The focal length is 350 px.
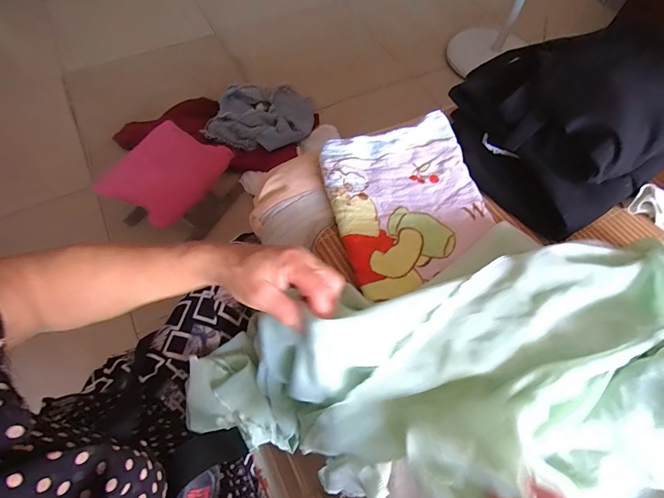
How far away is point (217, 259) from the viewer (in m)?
0.305

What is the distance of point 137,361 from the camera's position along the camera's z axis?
438 mm

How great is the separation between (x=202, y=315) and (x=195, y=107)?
3.111 feet

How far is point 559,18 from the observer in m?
1.298

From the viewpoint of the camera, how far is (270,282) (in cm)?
28.8

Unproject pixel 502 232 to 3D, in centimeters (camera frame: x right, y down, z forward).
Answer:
(20.8, -2.1, 42.8)

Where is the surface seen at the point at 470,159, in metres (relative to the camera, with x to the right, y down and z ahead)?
(0.220, -0.142, 0.557)

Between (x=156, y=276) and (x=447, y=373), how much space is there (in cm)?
26.7

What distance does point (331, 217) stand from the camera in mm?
470

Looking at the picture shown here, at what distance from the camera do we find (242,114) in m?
1.146

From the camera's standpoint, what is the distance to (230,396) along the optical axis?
418 mm

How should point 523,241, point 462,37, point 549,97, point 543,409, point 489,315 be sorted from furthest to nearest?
point 462,37, point 549,97, point 523,241, point 489,315, point 543,409

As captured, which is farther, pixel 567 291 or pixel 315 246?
pixel 315 246

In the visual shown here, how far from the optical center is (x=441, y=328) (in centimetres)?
31.3

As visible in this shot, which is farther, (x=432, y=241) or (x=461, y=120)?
(x=461, y=120)

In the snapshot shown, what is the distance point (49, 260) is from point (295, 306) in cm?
21.1

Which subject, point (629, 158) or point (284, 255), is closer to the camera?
point (284, 255)

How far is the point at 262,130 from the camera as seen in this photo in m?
1.086

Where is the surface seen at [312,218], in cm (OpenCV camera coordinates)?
(-2.7, -4.1, 47.4)

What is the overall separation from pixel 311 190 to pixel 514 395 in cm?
33.7

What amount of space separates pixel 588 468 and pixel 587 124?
37.2 centimetres

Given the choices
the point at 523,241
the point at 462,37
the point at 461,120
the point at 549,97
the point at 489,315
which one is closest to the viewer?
the point at 489,315

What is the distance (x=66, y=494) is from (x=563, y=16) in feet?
5.841
